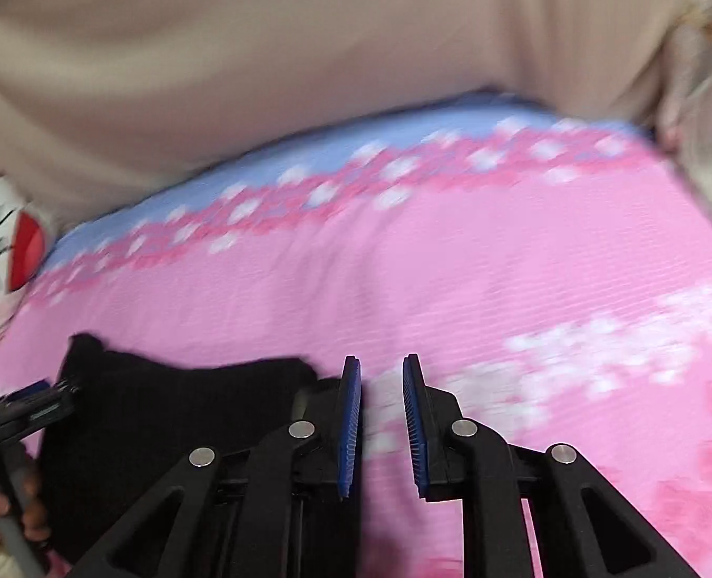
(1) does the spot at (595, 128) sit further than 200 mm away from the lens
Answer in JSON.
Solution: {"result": true}
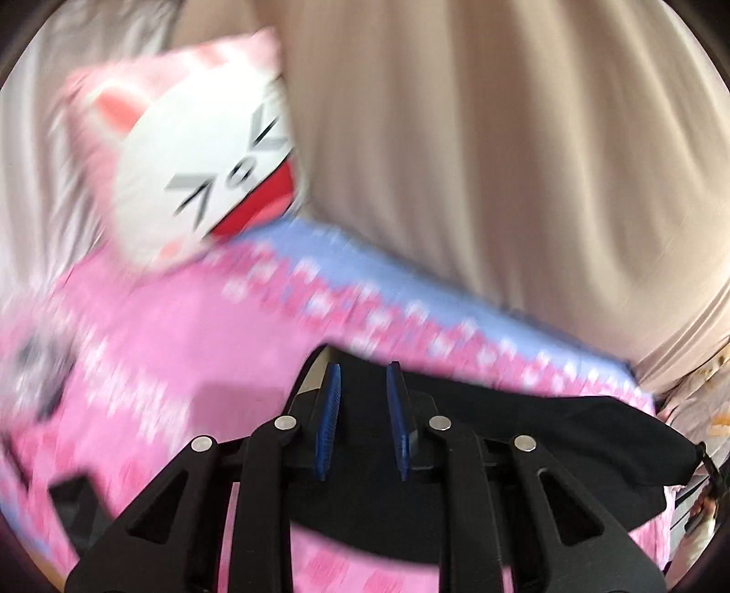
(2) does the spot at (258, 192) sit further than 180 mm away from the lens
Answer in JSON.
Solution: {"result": true}
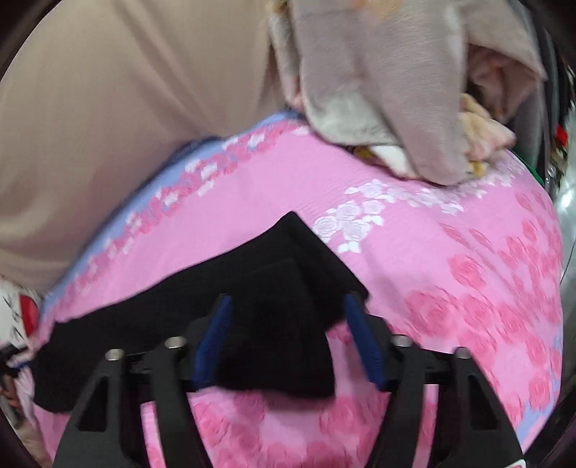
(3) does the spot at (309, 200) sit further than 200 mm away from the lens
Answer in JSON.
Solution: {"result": true}
